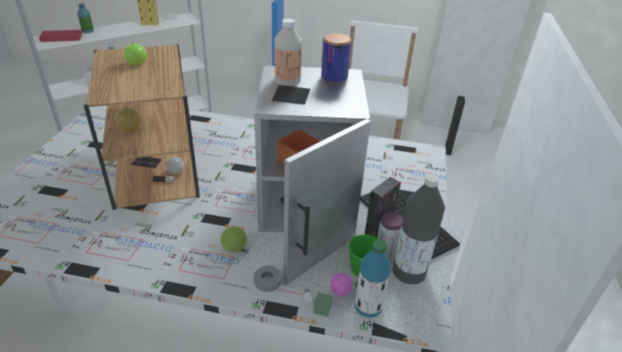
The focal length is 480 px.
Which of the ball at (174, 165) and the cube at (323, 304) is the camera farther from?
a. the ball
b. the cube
a
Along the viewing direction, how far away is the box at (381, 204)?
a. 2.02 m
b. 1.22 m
b
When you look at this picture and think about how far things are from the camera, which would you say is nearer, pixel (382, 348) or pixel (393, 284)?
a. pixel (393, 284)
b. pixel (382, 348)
a
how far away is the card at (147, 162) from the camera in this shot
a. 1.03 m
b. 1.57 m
b
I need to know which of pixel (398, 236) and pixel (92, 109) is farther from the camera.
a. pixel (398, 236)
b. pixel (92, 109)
b
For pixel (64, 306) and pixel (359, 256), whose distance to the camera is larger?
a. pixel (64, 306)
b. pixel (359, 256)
a
